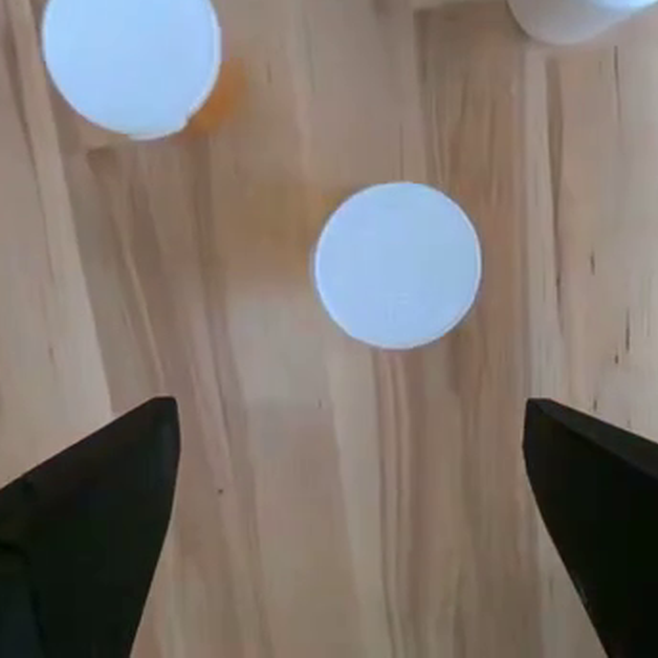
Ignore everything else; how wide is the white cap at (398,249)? Around 1.7 in across.
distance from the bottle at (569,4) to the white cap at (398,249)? 3.4 in
